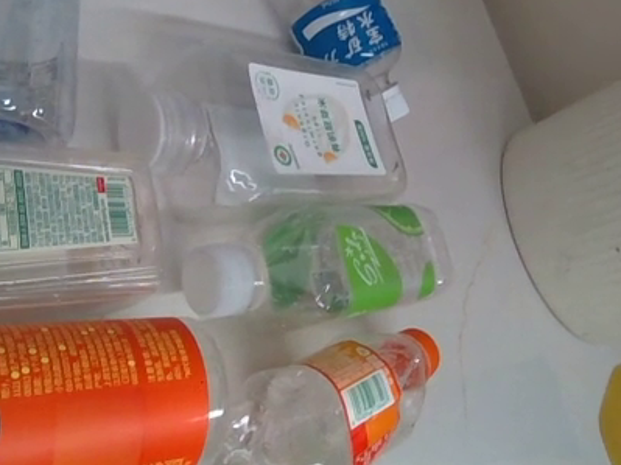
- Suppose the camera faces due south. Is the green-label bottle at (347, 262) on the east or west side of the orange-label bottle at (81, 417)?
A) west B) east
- A) west
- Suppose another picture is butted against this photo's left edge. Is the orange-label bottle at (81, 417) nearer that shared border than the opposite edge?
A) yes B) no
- A) yes
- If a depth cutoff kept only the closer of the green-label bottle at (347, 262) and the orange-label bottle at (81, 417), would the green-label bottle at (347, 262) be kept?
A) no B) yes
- A) no
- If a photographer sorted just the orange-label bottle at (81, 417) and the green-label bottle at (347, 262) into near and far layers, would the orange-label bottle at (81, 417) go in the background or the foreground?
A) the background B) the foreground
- B) the foreground
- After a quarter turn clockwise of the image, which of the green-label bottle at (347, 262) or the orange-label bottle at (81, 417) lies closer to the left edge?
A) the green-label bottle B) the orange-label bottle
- B) the orange-label bottle
